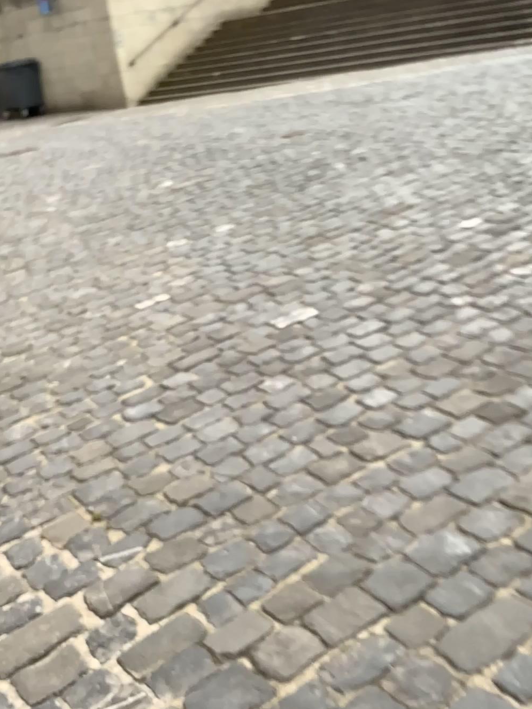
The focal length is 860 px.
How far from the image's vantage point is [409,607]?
2.02 metres

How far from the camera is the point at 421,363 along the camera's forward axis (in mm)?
3242

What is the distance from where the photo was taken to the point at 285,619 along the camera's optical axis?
2055 mm

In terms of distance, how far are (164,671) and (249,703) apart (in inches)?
9.4

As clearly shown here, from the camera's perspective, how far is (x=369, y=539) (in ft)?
7.54

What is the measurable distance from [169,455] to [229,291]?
5.56 feet

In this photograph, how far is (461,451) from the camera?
8.60 feet

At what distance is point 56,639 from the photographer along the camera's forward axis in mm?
2130

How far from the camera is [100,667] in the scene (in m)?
2.00

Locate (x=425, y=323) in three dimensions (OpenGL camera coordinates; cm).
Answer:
(66, 13, -360)

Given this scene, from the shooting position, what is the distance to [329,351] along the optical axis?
3.49 meters

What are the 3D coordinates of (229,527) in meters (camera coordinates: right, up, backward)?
(-0.11, -0.50, -2.45)

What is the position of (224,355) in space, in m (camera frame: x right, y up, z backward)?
(-0.17, 0.00, -3.63)

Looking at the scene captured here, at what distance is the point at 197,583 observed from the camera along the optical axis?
2236 mm
